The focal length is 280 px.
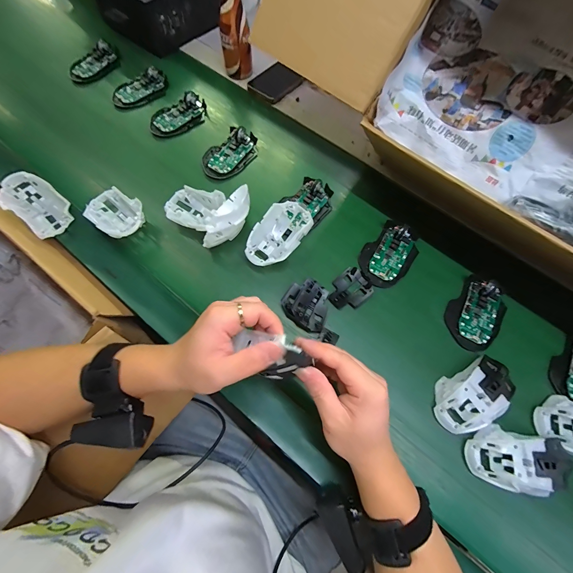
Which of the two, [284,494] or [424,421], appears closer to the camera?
[424,421]

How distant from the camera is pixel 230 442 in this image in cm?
48.0

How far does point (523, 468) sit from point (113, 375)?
1.468 feet

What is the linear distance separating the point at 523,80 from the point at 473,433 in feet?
1.436

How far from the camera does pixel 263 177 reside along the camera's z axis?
1.673 ft

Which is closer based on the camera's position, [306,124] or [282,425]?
[282,425]

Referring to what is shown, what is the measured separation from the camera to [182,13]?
574 mm

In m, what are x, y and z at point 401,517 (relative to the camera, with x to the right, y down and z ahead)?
(0.104, 0.211, 0.255)

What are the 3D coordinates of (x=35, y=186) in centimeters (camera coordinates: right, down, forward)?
(-39.1, -15.6, 43.6)

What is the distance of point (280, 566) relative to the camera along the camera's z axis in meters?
0.385

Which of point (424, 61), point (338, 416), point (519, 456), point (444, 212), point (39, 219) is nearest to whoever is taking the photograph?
point (338, 416)

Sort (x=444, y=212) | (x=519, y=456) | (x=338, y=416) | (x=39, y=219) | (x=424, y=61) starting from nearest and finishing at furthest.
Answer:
1. (x=338, y=416)
2. (x=519, y=456)
3. (x=424, y=61)
4. (x=39, y=219)
5. (x=444, y=212)

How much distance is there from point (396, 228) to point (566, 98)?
9.29 inches

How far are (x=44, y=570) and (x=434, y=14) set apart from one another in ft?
2.184

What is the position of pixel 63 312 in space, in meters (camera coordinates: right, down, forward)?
(-0.500, 0.059, 0.627)

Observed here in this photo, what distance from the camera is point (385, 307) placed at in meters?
0.445

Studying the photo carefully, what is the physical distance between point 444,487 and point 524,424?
136mm

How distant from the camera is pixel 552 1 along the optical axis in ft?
1.029

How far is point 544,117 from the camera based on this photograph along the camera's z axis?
347 millimetres

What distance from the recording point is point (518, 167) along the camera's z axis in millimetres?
374

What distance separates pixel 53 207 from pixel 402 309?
1.840 ft

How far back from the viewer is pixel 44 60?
2.335 feet
